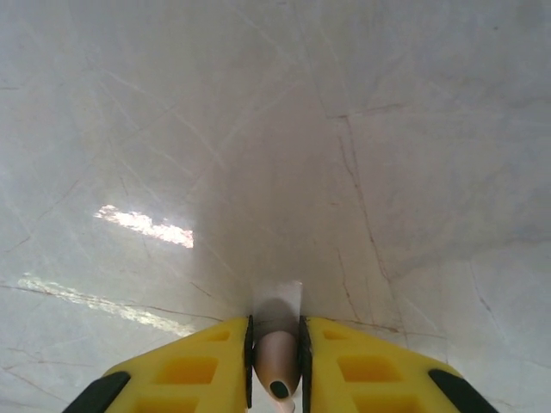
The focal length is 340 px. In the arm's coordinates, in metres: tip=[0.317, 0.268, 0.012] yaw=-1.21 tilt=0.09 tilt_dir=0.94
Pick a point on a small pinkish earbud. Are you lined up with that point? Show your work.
Small pinkish earbud: pixel (275, 366)
Spot straight below the gripper: (276, 335)
Gap right in the picture ≈ 0.001 m
Gap up in the picture ≈ 0.000 m
Picture right, in the arm's axes = (cos(yaw), sin(yaw)) = (cos(-1.21), sin(-1.21)) = (0.353, -0.936)
Picture up, in the arm's axes = (-sin(yaw), cos(yaw)) = (0.936, 0.353)
Move = gap right * picture right + gap up * picture up = 0.001 * (0.353, -0.936) + 0.000 * (0.936, 0.353) = (0.000, -0.001) m
New position = tip + move = (0.317, 0.268) + (0.000, -0.001) = (0.317, 0.267) m
Length of the move = sqrt(0.000^2 + (-0.001)^2) = 0.001 m
Lined up (within 0.02 m)? 0.001 < 0.02, so yes
